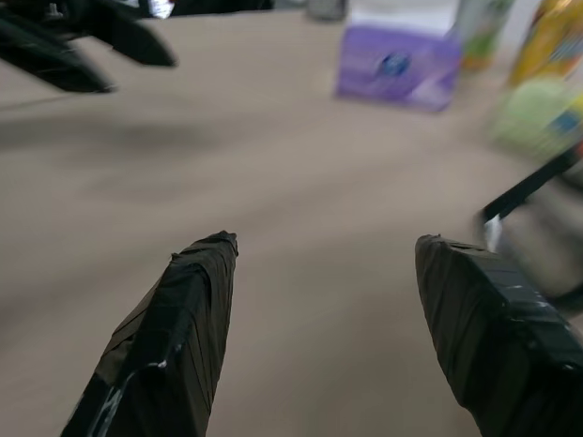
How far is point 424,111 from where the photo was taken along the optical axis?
36.6 centimetres

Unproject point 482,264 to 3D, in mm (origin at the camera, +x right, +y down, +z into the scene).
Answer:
(37, 9, 73)

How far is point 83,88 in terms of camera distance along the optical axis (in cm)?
20.0

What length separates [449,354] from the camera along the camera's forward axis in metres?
0.077

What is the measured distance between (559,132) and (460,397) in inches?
11.71

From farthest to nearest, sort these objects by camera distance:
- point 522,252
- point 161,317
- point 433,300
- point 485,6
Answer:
1. point 485,6
2. point 522,252
3. point 433,300
4. point 161,317

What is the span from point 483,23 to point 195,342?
0.497 metres

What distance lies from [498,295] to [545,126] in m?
0.296

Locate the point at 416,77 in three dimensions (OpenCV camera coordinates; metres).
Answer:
(0.116, -0.132, 0.342)

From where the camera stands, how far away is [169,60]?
0.869ft

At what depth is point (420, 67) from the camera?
1.117 feet

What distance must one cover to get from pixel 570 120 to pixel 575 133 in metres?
0.011

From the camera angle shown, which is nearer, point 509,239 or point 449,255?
point 449,255

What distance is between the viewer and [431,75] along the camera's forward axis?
0.342 metres

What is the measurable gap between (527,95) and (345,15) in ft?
1.575

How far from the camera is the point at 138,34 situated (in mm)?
257

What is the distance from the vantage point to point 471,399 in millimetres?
69

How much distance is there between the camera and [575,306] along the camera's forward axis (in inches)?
6.34

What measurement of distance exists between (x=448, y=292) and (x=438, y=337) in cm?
1.2

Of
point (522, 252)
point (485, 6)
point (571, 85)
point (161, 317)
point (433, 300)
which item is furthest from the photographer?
point (485, 6)

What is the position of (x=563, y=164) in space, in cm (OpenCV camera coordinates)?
(14.7, -2.9, 19.9)

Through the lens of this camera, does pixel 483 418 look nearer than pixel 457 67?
Yes

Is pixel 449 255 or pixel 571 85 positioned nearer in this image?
pixel 449 255
